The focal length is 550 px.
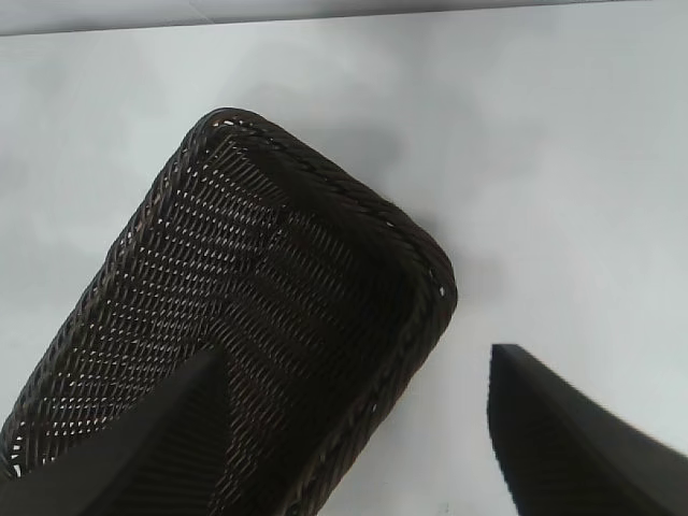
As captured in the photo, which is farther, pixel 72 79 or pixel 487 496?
pixel 72 79

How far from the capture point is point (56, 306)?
0.489 meters

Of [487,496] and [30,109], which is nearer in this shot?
[487,496]

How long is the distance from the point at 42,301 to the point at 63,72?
0.762 ft

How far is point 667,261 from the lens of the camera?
30.7cm

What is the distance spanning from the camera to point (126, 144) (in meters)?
0.499

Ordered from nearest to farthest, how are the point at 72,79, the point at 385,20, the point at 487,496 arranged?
the point at 487,496 → the point at 385,20 → the point at 72,79

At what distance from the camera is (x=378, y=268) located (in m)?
0.363

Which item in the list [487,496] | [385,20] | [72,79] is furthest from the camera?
[72,79]

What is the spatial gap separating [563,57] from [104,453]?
36.4 cm

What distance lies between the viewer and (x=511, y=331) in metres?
0.331

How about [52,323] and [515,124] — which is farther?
[52,323]

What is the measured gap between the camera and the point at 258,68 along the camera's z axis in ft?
1.505

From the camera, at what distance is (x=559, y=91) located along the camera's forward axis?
0.355 meters

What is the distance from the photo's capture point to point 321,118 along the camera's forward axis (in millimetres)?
422

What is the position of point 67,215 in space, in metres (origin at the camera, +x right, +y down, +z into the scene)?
(-0.256, -0.028, 0.508)

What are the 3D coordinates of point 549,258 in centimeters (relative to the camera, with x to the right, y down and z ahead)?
(12.1, 0.8, 33.2)

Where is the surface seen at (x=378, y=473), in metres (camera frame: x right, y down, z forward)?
(0.019, 0.140, 0.341)

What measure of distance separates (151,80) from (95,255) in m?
0.166

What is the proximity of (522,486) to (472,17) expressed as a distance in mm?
361

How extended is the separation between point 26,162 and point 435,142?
41.2 centimetres

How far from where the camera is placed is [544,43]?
367 mm

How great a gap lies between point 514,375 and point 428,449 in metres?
0.249
